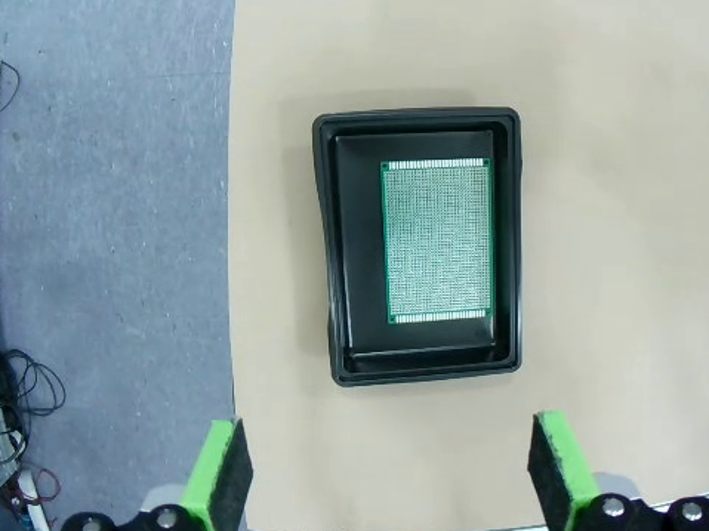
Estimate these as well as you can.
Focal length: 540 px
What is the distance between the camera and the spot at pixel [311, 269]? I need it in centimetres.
39 centimetres
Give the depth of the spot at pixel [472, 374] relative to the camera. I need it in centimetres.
38 centimetres
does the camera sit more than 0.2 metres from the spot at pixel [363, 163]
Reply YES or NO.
YES
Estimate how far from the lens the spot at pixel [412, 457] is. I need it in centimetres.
42 centimetres
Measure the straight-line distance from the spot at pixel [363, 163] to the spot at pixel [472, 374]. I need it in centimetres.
17 centimetres
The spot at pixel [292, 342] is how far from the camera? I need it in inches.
16 inches
